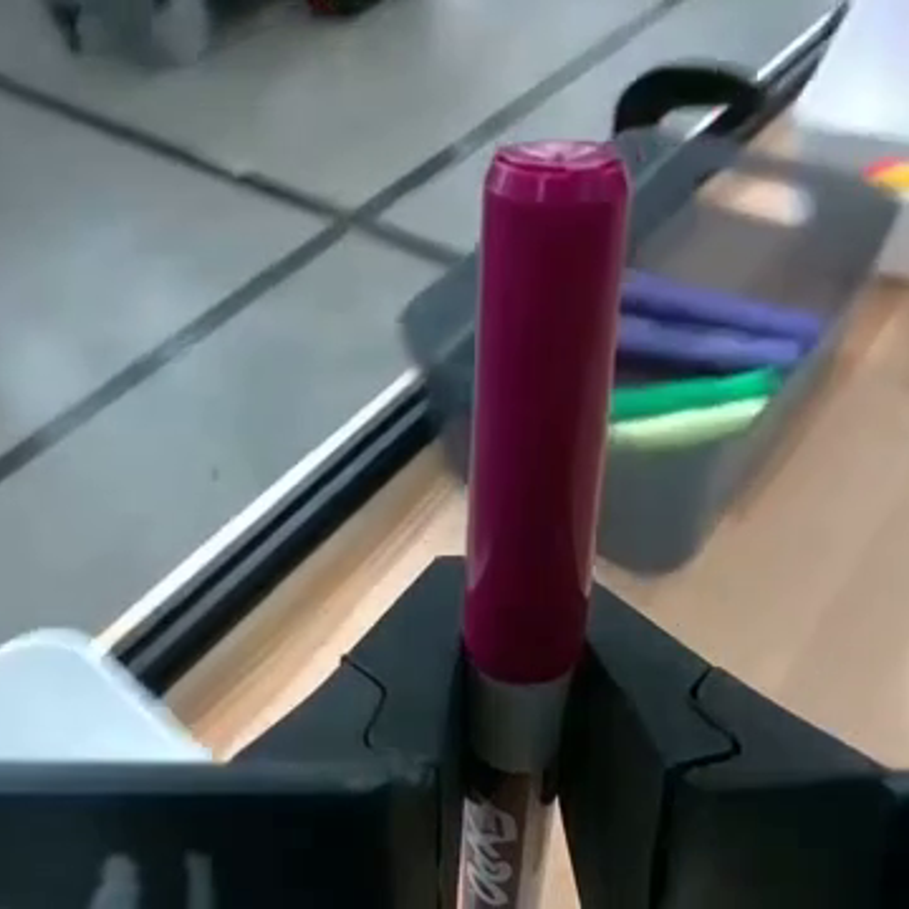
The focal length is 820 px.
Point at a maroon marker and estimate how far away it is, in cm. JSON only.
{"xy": [554, 180], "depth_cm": 5.7}
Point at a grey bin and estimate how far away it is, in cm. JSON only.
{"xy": [728, 251], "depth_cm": 41.9}
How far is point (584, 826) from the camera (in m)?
0.080
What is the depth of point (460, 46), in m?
2.990
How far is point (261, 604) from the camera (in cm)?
34.3
